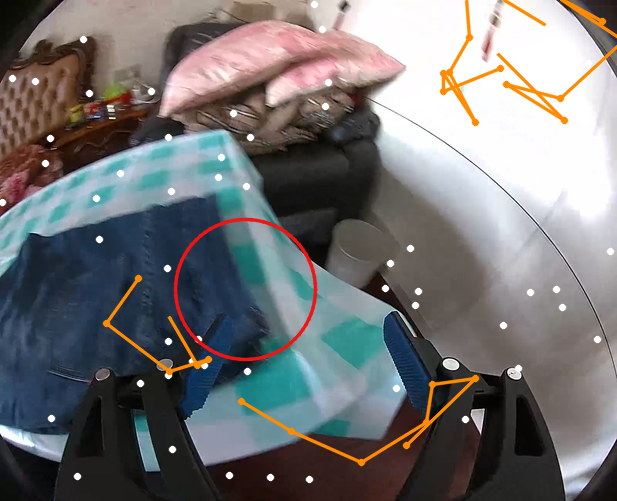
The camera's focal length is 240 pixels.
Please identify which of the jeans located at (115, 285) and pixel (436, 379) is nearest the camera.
Weighing the jeans located at (115, 285) against pixel (436, 379) for camera distance, the nearer is pixel (436, 379).
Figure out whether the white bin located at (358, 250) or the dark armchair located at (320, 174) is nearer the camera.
In the comparison between the dark armchair located at (320, 174) and the white bin located at (358, 250), the closer to the camera is the dark armchair.
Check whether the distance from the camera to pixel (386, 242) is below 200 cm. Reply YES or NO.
YES
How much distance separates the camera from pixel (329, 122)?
Looking through the camera, pixel (329, 122) is about 74.4 cm away.
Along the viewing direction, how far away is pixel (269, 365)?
The photo places pixel (269, 365) at a depth of 17.7 cm.
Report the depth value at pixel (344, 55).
In this image, the depth of pixel (344, 55) is roughly 57.8 cm.
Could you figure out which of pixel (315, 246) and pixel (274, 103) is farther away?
Ranking pixel (315, 246) and pixel (274, 103) by depth, the farther comes out as pixel (315, 246).
